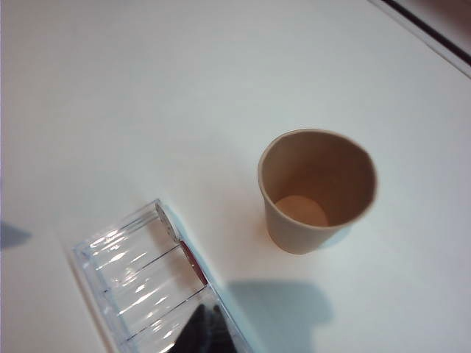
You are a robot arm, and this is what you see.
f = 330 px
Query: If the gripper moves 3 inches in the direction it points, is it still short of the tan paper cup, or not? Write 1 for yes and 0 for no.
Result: 1
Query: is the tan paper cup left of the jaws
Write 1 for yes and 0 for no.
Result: 0
